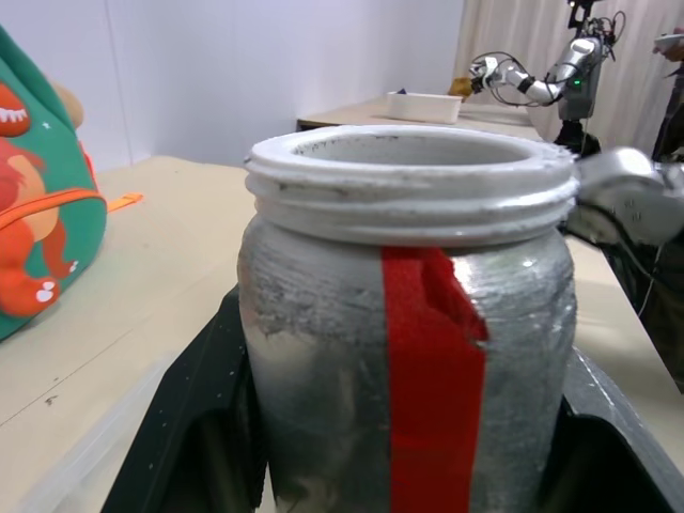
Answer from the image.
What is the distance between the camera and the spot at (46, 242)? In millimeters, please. 365 millimeters
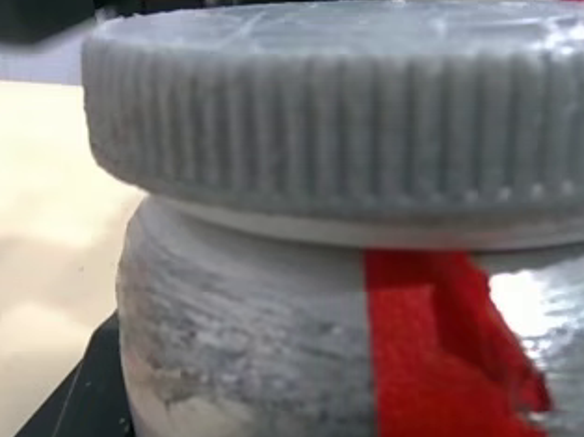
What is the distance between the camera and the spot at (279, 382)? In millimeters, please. 57 millimeters
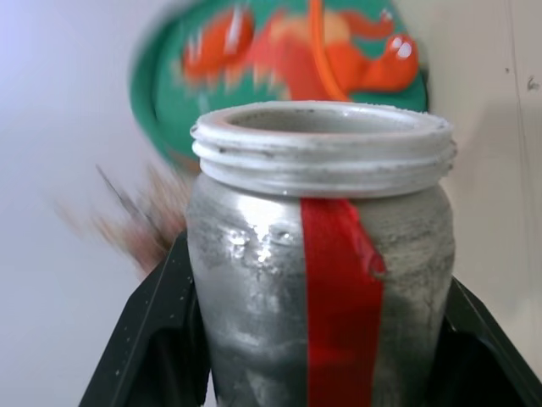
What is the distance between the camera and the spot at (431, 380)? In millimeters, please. 65 millimeters
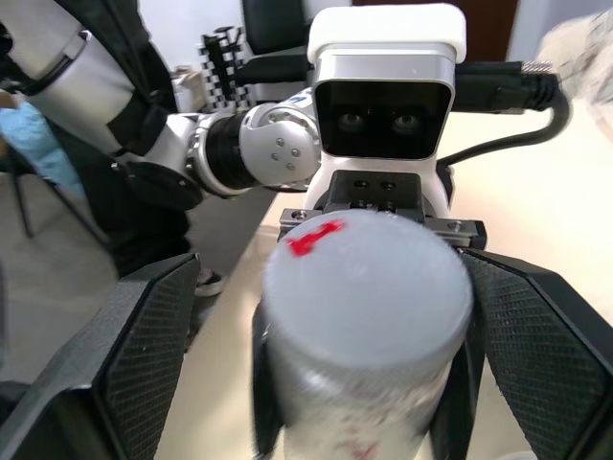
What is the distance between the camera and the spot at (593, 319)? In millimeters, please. 63 millimeters
